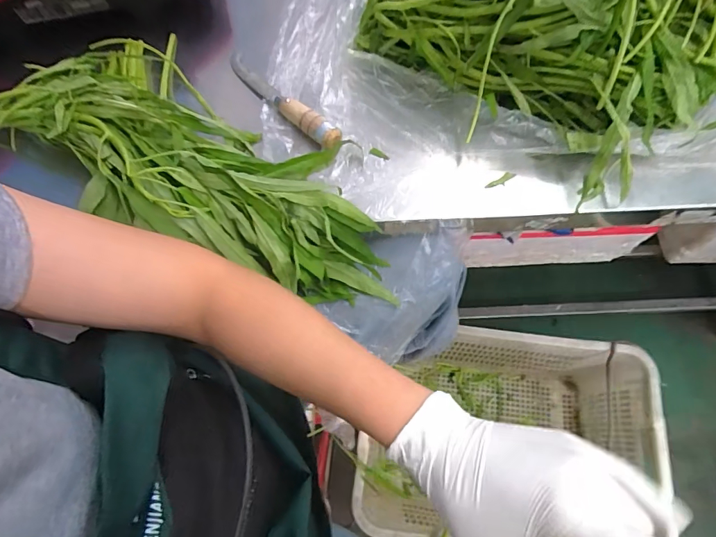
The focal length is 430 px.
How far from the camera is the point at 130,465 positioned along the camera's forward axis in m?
0.261

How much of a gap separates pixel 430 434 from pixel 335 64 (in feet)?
1.338

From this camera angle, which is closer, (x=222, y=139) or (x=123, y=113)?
(x=123, y=113)

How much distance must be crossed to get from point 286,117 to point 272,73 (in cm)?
7.1

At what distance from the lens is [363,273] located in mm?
453

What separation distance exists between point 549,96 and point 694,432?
1.071m

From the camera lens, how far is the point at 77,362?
27.5 cm

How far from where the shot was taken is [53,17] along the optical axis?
0.543 m

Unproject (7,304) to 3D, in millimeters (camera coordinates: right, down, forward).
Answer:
(-193, 20, 236)

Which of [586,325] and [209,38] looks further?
[586,325]

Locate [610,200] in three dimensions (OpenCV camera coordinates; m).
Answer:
(0.261, -0.070, 0.442)

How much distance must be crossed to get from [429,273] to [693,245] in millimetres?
815

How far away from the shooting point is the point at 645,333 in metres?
1.142

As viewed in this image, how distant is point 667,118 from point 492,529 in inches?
16.25

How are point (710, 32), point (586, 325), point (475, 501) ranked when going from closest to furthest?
1. point (475, 501)
2. point (710, 32)
3. point (586, 325)

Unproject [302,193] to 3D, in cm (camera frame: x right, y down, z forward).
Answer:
(-5.6, -7.6, 43.3)

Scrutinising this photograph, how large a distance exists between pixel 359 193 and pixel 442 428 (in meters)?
0.271

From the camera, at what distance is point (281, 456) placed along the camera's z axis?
44.0 centimetres

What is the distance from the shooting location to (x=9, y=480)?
209mm

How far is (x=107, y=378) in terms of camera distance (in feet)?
0.906

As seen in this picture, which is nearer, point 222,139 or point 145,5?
point 222,139

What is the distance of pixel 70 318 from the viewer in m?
0.272

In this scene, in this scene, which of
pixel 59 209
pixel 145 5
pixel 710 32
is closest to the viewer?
pixel 59 209
